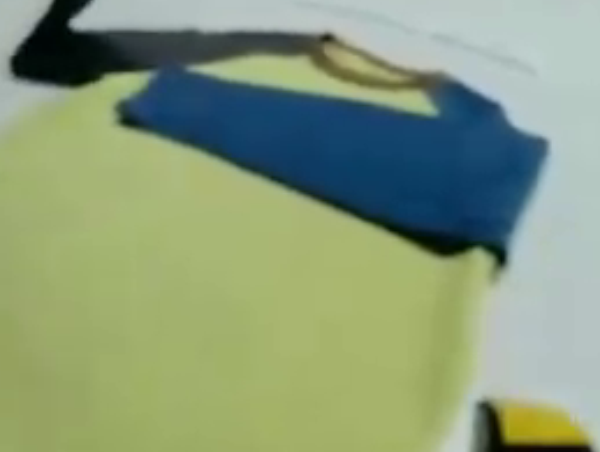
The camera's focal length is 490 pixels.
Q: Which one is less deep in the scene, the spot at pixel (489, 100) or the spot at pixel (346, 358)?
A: the spot at pixel (346, 358)
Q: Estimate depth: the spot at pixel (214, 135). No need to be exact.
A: 0.33 meters
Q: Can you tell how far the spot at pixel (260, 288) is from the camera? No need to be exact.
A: 0.24 meters
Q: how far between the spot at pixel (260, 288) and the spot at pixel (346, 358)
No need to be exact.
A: 0.06 meters
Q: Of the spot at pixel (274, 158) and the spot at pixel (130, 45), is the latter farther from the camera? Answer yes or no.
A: yes
